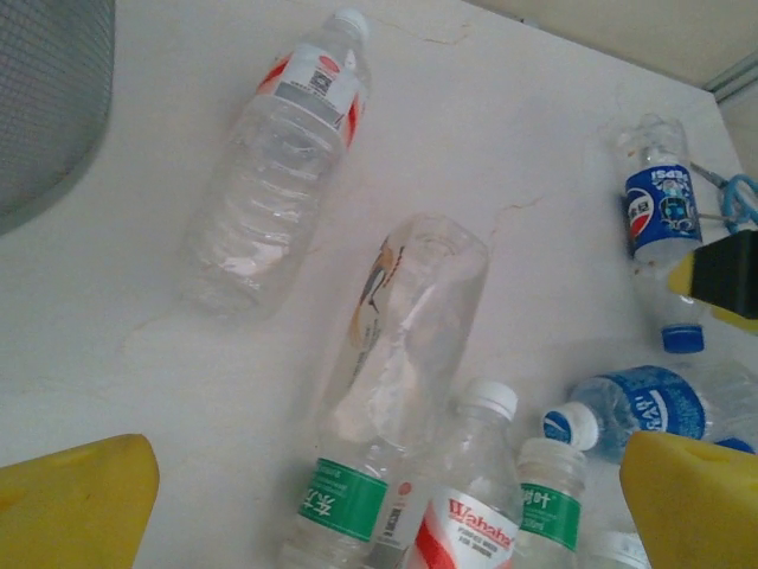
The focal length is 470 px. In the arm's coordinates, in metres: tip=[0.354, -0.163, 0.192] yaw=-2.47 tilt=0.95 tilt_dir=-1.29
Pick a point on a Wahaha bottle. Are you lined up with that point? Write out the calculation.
Wahaha bottle: pixel (474, 522)
Where the gripper would land if it went straight down: (229, 471)
Error right in the picture: about 0.105 m
Error up in the picture: about -0.024 m
Picture right, in the arm's axes = (cos(yaw), sin(yaw)) = (cos(-2.47), sin(-2.47)) = (-0.783, -0.622)
Picture up, in the arm's axes = (-sin(yaw), cos(yaw)) = (0.622, -0.783)
Move = error right * picture right + error up * picture up = 0.105 * (-0.783, -0.622) + (-0.024) * (0.622, -0.783) = (-0.097, -0.047) m
Target = tip + move = (0.354, -0.163) + (-0.097, -0.047) = (0.257, -0.210) m
Distance to move = sqrt((-0.097)^2 + (-0.047)^2) = 0.108 m
Lined up (within 0.02 m)? 0.108 >= 0.02, so no
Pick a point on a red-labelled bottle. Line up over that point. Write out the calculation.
Red-labelled bottle: pixel (278, 166)
Where the gripper would land if it went straight down: (229, 471)
Error right in the picture: about -0.002 m
Error up in the picture: about 0.145 m
Picture right, in the arm's axes = (cos(yaw), sin(yaw)) = (cos(-2.47), sin(-2.47)) = (-0.783, -0.622)
Picture up, in the arm's axes = (-sin(yaw), cos(yaw)) = (0.622, -0.783)
Move = error right * picture right + error up * picture up = -0.002 * (-0.783, -0.622) + 0.145 * (0.622, -0.783) = (0.092, -0.112) m
Target = tip + move = (0.354, -0.163) + (0.092, -0.112) = (0.446, -0.275) m
Distance to move = sqrt(0.092^2 + (-0.112)^2) = 0.145 m
Lined up before the move (within 0.02 m)? 0.145 >= 0.02, so no
